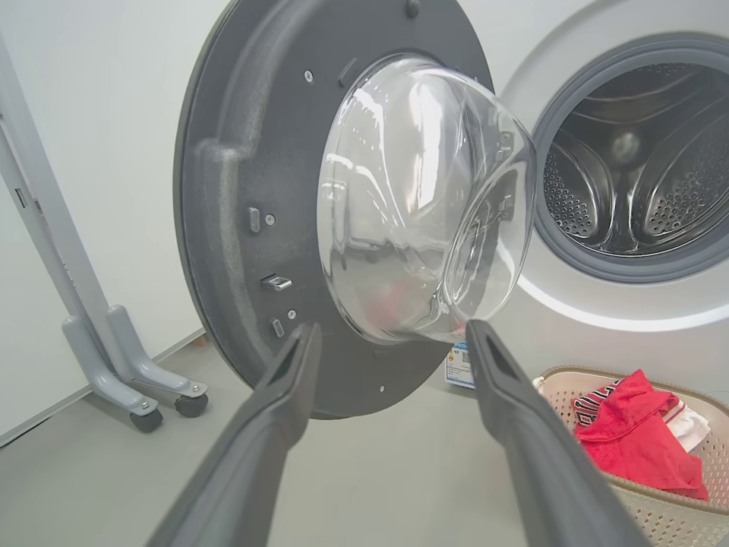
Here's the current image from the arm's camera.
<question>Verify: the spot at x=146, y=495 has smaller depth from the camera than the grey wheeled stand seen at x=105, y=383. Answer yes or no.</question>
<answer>yes</answer>
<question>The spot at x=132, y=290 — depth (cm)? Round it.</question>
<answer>85 cm</answer>
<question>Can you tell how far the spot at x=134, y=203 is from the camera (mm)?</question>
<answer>802 mm</answer>
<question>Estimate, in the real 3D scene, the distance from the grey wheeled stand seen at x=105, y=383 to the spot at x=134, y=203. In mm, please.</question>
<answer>409 mm</answer>
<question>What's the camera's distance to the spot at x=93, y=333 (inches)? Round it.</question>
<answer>32 in</answer>
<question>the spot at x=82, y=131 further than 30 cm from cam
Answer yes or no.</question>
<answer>yes</answer>
